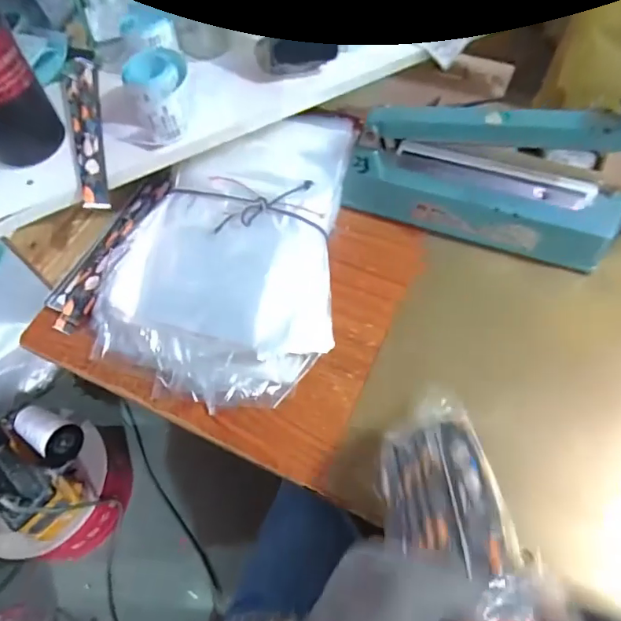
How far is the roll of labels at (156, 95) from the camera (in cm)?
51.5
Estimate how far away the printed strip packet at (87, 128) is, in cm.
53.4
